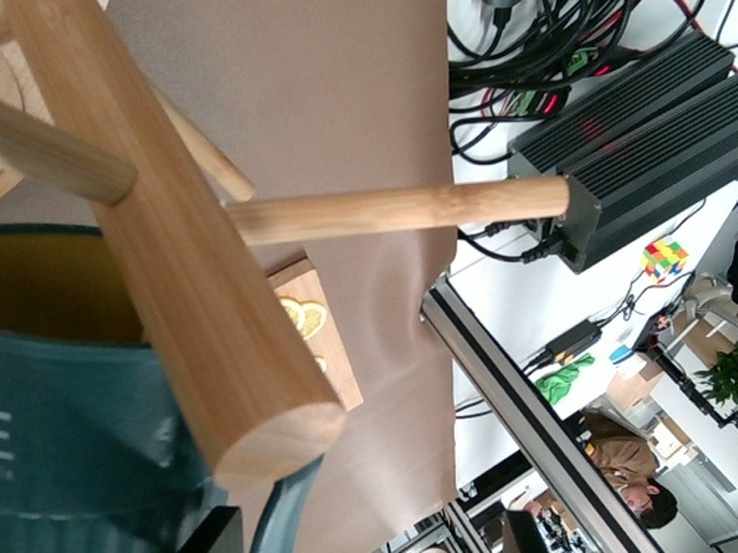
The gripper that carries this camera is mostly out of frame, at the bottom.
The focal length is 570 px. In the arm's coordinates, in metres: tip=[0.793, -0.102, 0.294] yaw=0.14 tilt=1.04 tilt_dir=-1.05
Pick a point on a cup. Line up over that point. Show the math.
Cup: at (50, 446)
Spot straight below the gripper: (81, 52)
Error right in the image ≈ -0.046 m
Error up in the image ≈ 0.068 m (measured parallel to the ground, though from here the point appears below the landing spot)
Image right, in the arm's axes = (cos(yaw), sin(yaw)) = (cos(0.14), sin(0.14)) = (0.990, 0.140)
Image up, in the arm's axes = (-sin(yaw), cos(yaw)) = (-0.140, 0.990)
Move = error right × image right + error up × image up = -0.046 × (0.990, 0.140) + 0.068 × (-0.140, 0.990) = (-0.055, 0.061) m
Target = tip + move = (0.793, -0.102) + (-0.055, 0.061) = (0.738, -0.041) m
Distance to move = √((-0.055)² + 0.061²) = 0.082 m
Lined up before the move (within 0.02 m)? 0.082 ≥ 0.02, so no
